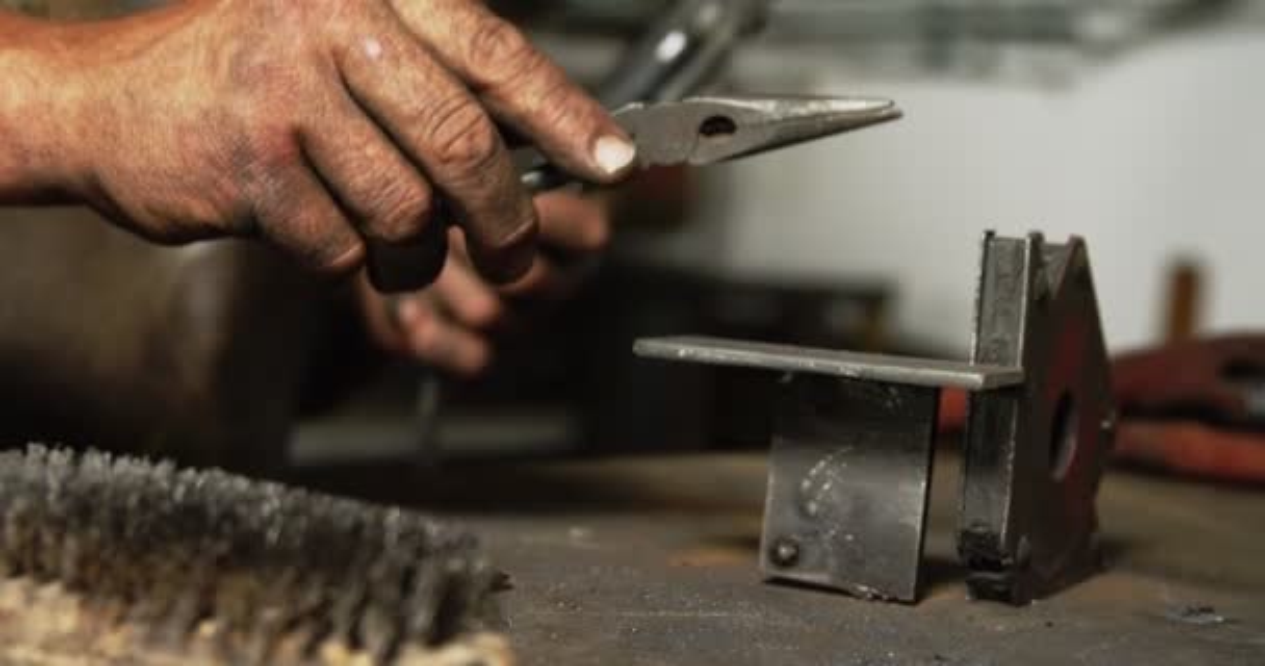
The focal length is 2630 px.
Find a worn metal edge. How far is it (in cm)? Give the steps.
Position in the image: (829, 361)
Edge pixels: (633, 348), (1020, 381)
Size in pixels = √((1020 - 633)² + (381 - 348)²) = 388 px
True size ≈ 12.5 cm
Distance = focal length · true size / size in pixels = 2630 · 12.5 / 388 = 84.7 cm
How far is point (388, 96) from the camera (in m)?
0.861
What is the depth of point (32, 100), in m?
0.903
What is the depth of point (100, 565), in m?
0.704
